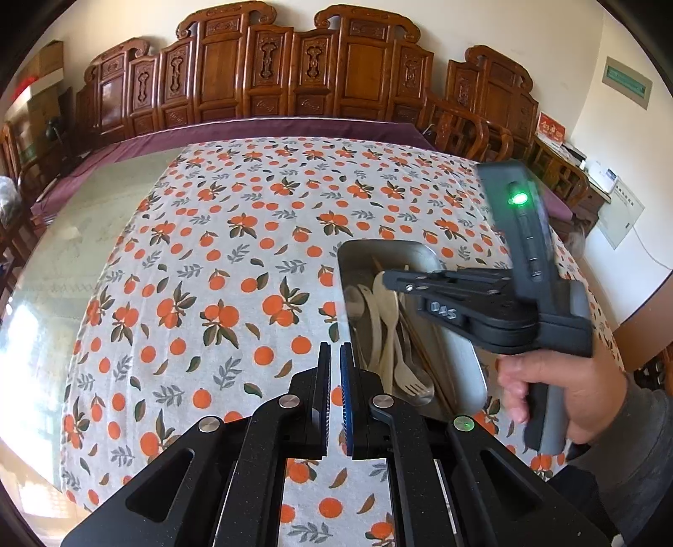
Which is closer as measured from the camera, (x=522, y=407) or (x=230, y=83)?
(x=522, y=407)

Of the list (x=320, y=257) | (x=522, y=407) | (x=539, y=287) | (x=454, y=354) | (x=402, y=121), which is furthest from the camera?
(x=402, y=121)

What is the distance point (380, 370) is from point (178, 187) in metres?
0.489

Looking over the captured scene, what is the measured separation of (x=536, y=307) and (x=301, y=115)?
1300mm

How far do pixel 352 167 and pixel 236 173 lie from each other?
0.243 m

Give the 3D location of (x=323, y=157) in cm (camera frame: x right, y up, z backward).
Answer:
(-2.8, 29.0, -53.0)

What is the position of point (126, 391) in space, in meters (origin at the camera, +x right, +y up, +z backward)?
(-0.232, -0.116, -0.198)

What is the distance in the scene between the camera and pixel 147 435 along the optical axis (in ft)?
0.581

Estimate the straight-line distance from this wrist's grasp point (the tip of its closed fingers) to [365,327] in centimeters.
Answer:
14.5

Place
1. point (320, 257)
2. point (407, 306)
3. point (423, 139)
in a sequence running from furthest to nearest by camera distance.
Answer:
point (423, 139), point (320, 257), point (407, 306)

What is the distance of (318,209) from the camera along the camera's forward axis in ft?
1.337

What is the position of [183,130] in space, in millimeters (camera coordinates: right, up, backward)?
(-725, 737, -903)

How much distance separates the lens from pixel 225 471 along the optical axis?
5.9 centimetres

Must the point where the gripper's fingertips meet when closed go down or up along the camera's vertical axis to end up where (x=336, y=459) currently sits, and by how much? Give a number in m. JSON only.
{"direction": "down", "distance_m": 0.124}

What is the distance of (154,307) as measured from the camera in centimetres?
26.6

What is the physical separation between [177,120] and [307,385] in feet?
4.856

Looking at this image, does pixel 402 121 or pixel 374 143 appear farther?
pixel 402 121

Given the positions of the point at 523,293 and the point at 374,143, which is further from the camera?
the point at 374,143

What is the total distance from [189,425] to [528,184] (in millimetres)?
320

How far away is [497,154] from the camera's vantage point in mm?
770

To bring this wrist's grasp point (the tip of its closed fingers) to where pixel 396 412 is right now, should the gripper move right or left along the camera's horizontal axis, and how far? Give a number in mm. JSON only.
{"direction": "right", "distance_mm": 19}

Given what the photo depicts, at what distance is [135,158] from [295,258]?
651 millimetres

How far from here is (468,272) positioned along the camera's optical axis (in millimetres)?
206

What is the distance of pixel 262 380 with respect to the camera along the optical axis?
0.779 ft

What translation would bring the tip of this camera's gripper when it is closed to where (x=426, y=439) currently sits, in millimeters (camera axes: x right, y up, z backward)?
(26, -9, 70)

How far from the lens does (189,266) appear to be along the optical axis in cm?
30.9

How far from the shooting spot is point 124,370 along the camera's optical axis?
0.693ft
